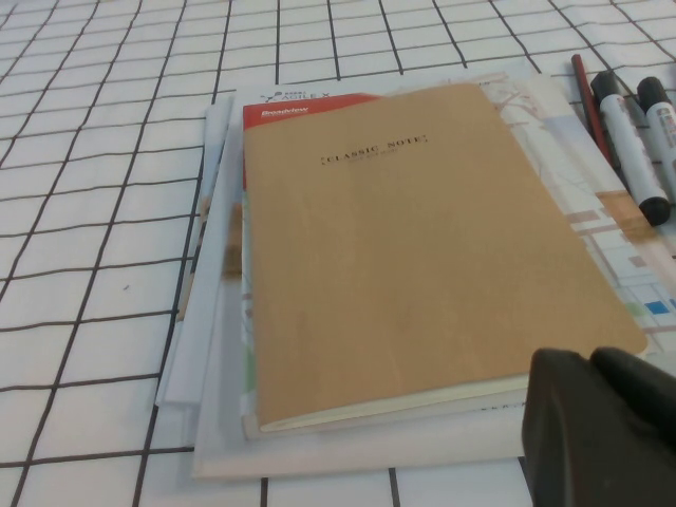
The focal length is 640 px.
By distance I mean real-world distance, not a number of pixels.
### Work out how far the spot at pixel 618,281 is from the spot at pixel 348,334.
My estimate is 11.5 cm.

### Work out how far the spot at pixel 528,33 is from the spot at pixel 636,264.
My estimate is 30.4 cm.

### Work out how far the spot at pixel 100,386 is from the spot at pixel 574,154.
My estimate is 27.8 cm.

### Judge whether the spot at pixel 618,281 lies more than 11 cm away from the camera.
yes

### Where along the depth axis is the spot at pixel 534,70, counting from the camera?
46.3 cm.

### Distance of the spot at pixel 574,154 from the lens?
Roughly 36.5 cm from the viewpoint.

